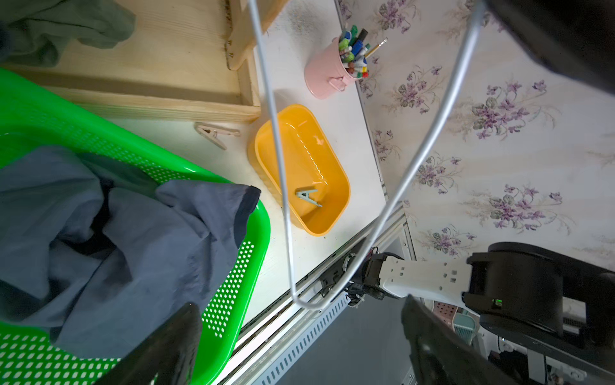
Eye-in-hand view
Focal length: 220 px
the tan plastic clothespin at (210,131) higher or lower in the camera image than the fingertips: higher
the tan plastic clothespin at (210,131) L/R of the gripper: left
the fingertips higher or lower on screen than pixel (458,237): lower
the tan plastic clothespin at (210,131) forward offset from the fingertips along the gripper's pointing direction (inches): 12.7
